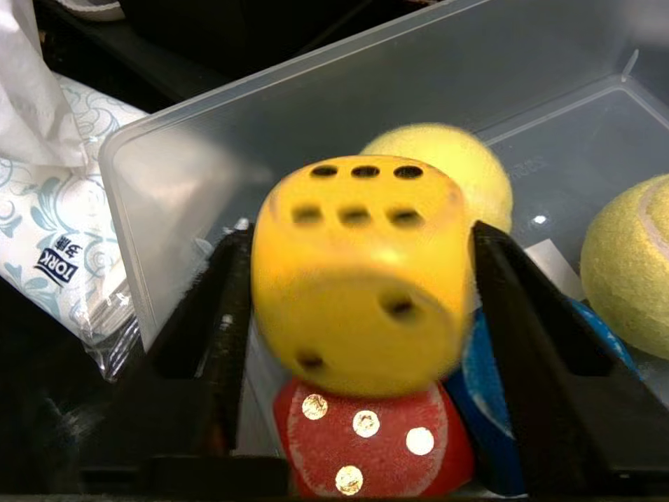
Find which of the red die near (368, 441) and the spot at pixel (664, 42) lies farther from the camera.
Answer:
the spot at pixel (664, 42)
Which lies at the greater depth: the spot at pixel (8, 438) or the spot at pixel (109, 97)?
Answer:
the spot at pixel (109, 97)
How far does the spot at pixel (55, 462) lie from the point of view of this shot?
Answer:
approximately 177 millimeters
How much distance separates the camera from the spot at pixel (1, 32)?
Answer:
approximately 157 millimeters
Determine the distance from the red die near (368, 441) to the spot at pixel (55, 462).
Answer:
approximately 136 millimeters
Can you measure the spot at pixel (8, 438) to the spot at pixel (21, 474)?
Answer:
approximately 17 millimeters
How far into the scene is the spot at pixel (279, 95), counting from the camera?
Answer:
approximately 161 millimeters
